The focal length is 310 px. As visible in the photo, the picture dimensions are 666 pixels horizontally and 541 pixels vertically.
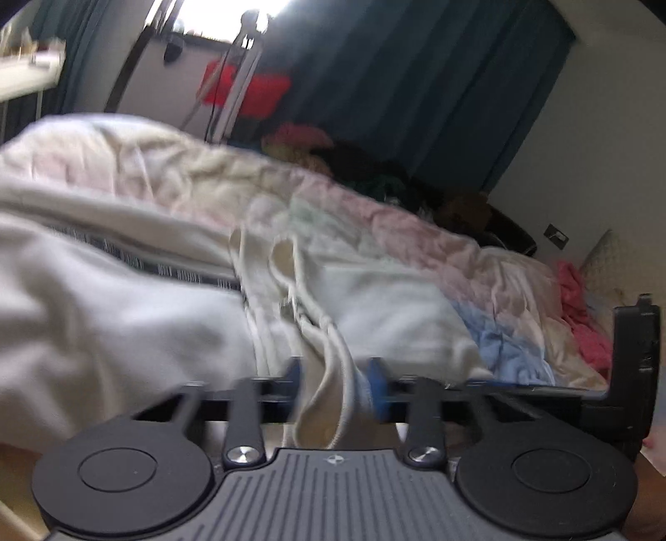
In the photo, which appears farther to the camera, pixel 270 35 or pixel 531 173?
pixel 531 173

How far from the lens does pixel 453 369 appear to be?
0.885 ft

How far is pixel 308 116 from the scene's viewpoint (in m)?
1.389

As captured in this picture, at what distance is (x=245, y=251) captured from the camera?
28.3cm

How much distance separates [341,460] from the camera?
0.197 feet

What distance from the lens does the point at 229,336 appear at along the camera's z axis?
0.192 metres

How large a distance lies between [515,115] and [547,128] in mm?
242

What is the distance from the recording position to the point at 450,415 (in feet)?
0.280

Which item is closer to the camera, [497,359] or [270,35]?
[497,359]

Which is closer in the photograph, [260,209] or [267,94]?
[260,209]

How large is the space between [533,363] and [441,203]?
1.462m

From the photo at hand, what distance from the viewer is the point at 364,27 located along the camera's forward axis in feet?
3.660

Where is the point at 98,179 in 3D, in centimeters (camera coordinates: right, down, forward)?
(-28.5, -13.4, 27.4)

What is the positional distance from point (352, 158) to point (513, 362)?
3.719ft

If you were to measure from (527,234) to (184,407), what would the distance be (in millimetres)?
1966

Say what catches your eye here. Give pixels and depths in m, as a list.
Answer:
- pastel bed quilt (416, 232): 0.643 m
- cream-white garment (104, 315): 0.138 m
- pink cloth (582, 308): 0.863 m
- red ironing stand (266, 95): 1.009 m

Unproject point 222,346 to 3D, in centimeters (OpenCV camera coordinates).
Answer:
(-7.0, 3.4, 18.2)

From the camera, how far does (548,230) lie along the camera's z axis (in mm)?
1497
